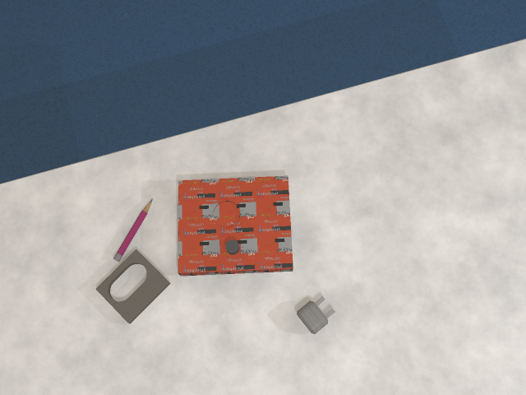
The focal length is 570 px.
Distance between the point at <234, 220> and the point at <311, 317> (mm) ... 176
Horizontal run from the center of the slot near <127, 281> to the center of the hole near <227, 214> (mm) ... 172
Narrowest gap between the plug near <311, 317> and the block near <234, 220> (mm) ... 50
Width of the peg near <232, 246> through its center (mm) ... 19
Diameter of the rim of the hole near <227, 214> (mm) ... 41
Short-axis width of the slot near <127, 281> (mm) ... 35
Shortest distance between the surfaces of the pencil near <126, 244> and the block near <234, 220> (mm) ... 42
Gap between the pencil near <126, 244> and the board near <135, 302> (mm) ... 7
